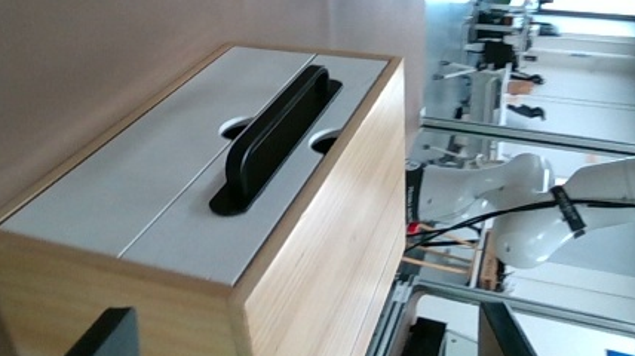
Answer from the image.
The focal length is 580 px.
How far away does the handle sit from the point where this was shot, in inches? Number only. 16.2
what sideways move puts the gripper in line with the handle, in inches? left 2.1
